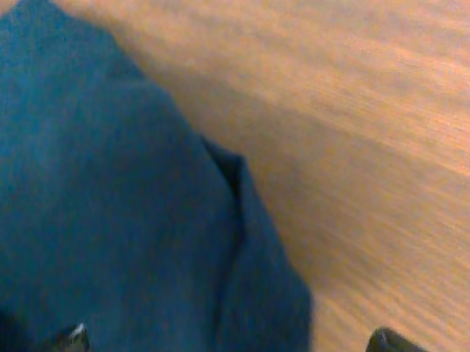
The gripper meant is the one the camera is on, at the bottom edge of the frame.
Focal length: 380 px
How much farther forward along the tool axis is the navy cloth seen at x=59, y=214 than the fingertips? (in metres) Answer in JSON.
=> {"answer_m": 0.109}
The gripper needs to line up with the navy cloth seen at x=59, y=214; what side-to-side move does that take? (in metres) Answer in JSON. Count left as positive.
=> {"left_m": 0.091}
